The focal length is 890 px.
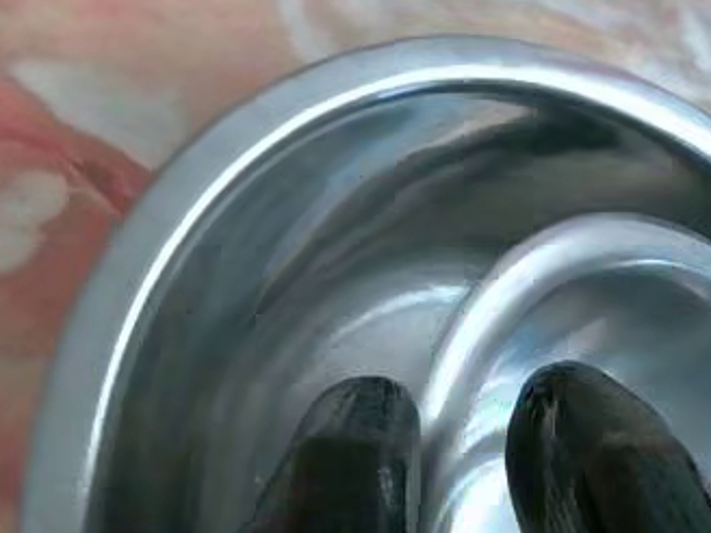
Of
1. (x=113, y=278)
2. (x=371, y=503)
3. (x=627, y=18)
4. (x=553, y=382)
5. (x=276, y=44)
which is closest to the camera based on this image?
(x=371, y=503)

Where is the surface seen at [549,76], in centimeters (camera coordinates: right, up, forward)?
(3.4, 3.3, 15.7)

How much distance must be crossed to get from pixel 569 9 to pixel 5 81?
144 mm

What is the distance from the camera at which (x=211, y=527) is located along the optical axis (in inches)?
5.65

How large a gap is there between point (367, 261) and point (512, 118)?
38 mm

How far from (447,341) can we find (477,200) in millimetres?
60

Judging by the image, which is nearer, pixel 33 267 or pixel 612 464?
pixel 612 464

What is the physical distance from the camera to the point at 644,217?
0.144 meters

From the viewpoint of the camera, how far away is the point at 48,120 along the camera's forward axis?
164mm

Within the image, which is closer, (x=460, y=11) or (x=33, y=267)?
(x=33, y=267)

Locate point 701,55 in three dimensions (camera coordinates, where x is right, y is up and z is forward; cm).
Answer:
(9.9, 6.0, 25.3)

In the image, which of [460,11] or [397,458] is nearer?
[397,458]

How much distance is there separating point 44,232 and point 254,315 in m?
0.038

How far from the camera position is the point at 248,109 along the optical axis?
0.151 metres

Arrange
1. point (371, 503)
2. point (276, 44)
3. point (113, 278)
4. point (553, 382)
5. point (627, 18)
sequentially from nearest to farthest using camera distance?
point (371, 503)
point (553, 382)
point (113, 278)
point (276, 44)
point (627, 18)

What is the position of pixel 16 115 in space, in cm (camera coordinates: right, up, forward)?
(-6.0, 2.6, 16.3)

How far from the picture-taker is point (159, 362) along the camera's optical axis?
0.133 meters

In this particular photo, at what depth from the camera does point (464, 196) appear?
6.51 inches

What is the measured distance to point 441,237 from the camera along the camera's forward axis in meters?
0.169

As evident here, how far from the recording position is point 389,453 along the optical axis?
75 millimetres

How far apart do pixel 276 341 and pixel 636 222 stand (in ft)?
0.219

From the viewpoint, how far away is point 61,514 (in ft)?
0.362

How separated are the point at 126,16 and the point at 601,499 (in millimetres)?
147
